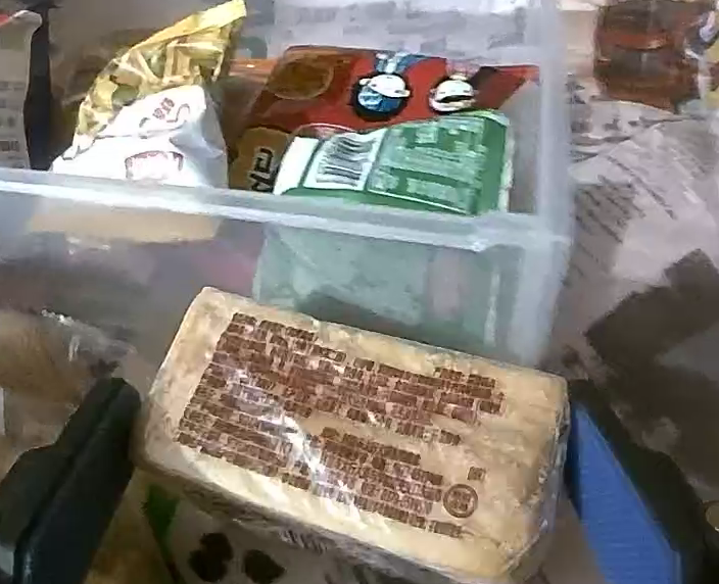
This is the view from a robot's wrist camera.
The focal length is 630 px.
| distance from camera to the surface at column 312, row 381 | 110 mm |
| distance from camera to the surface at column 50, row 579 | 74 mm |
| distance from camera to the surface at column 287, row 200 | 114 mm |
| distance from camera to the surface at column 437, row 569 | 94 mm |
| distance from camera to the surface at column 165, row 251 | 142 mm |
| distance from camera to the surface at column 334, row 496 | 100 mm |
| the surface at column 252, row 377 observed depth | 112 mm |
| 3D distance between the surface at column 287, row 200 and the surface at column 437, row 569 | 69 mm |
